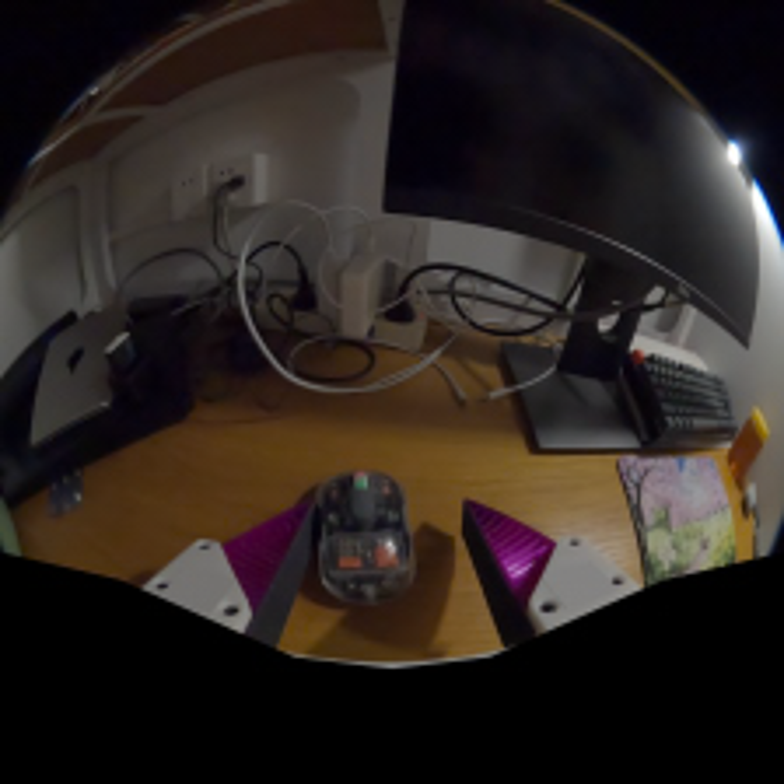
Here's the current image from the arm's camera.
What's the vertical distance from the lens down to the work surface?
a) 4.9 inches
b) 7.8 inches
b) 7.8 inches
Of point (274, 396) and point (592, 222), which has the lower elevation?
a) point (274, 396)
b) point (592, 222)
a) point (274, 396)
